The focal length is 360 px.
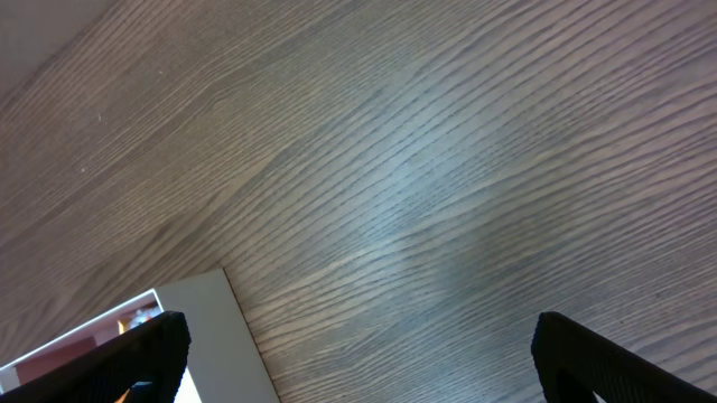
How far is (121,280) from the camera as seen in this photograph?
403mm

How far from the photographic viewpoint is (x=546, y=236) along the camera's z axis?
0.297 m

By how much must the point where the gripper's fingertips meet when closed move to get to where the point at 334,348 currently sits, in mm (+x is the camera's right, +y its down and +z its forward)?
(-19, 105, 246)

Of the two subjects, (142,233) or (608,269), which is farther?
(142,233)

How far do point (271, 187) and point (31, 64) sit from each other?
355mm

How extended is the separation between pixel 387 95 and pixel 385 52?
0.132 feet

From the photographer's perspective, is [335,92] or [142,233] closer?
[335,92]

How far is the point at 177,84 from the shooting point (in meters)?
0.386

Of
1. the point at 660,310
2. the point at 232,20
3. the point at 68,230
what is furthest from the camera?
the point at 68,230

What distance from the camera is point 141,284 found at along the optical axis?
0.396 meters

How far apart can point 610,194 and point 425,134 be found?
154mm

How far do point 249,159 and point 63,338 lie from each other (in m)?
0.231

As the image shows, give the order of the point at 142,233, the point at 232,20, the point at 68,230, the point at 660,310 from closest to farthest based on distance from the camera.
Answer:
the point at 660,310 → the point at 232,20 → the point at 142,233 → the point at 68,230

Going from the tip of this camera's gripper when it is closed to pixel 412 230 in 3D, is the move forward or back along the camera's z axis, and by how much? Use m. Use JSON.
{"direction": "forward", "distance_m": 0.229}

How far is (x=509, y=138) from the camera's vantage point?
304 mm

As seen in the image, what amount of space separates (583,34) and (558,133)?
0.082 meters

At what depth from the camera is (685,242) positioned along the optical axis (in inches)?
10.73

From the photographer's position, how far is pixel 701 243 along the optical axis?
0.270 metres

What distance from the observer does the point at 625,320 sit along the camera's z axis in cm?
28.2

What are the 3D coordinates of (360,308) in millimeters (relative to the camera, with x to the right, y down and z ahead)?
(5, 100, 335)

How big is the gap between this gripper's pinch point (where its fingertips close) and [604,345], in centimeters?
5.5

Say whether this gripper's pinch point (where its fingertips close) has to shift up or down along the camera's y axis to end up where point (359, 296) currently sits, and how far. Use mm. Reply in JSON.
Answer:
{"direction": "down", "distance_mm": 54}

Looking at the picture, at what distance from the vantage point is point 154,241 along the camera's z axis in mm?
392

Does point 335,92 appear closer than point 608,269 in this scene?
No

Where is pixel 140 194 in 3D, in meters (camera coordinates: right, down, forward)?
(-0.236, -0.006, 0.398)

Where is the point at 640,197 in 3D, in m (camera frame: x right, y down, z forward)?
(0.222, -0.002, 0.280)
